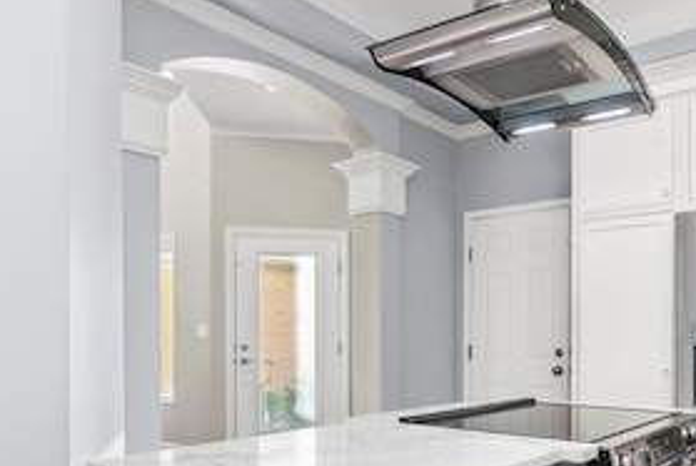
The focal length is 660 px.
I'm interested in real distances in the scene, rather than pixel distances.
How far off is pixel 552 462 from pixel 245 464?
67 cm

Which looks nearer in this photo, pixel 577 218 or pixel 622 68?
pixel 622 68

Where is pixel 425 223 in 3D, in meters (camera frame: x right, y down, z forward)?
(0.59, -0.05, 4.85)

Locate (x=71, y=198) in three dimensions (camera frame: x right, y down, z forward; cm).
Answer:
(-83, -8, 225)

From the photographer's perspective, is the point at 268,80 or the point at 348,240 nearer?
the point at 268,80

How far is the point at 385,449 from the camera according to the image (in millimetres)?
1472

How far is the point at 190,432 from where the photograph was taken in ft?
21.1

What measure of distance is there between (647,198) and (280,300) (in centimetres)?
391

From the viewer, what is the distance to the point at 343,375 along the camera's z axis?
623cm

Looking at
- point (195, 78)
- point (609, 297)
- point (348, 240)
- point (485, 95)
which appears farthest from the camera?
point (348, 240)

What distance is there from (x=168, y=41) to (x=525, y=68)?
196 cm

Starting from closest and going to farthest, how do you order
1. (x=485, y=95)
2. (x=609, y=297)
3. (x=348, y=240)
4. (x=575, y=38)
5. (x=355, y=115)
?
(x=575, y=38) → (x=485, y=95) → (x=609, y=297) → (x=355, y=115) → (x=348, y=240)

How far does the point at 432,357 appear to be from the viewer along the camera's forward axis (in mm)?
4746

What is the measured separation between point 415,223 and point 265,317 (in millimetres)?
2301

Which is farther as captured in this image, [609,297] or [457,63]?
[609,297]

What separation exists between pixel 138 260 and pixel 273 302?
11.3 feet

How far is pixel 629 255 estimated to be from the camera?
342 centimetres

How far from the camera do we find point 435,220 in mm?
4930

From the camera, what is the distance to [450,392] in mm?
4858

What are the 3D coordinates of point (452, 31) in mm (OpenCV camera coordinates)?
(292, -518, 1843)

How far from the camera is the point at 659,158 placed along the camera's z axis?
3396mm

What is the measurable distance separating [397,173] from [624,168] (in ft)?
5.19

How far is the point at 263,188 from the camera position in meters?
6.68
